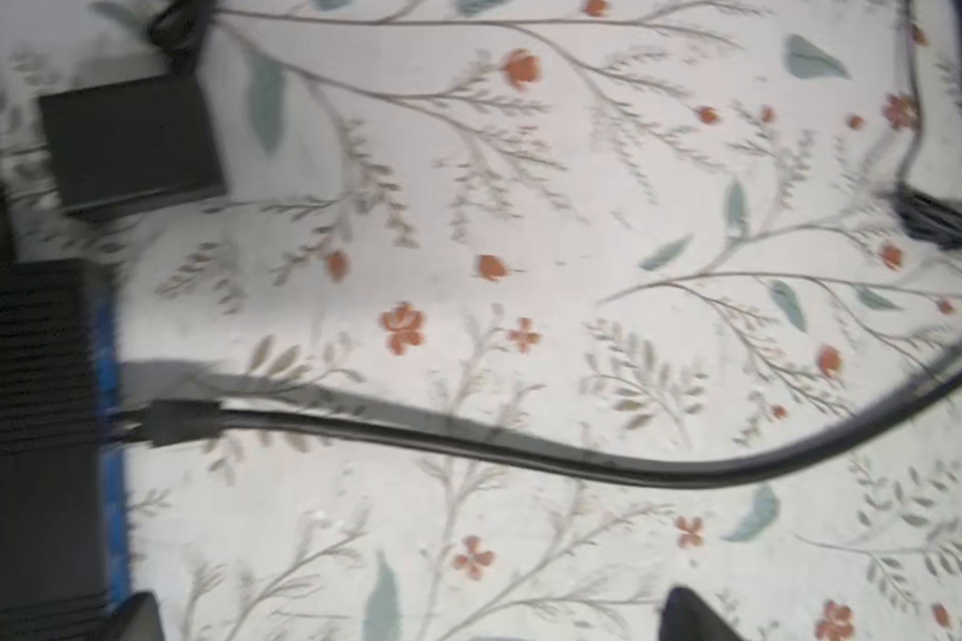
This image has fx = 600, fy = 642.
To place a caption next to the small black adapter at x=127, y=137 outside the gap between the small black adapter at x=127, y=137 and the gripper, should it sit to the left or right of the small black adapter at x=127, y=137?
[A] right
[B] left

[B] left

A crop window starts centred on the image; to bring it closer to the small black adapter at x=127, y=137, should it slide left or right?
[A] right
[B] left

[B] left

